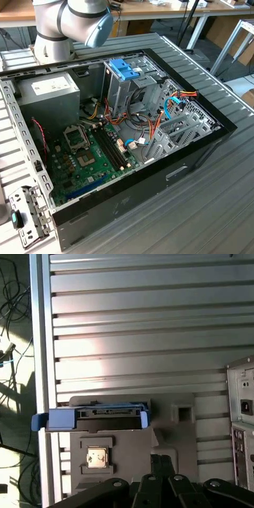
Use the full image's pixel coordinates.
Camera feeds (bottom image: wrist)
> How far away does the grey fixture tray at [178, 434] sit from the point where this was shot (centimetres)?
36.6 centimetres
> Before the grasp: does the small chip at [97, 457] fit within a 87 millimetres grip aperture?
yes
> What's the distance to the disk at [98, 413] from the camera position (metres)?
0.216 metres
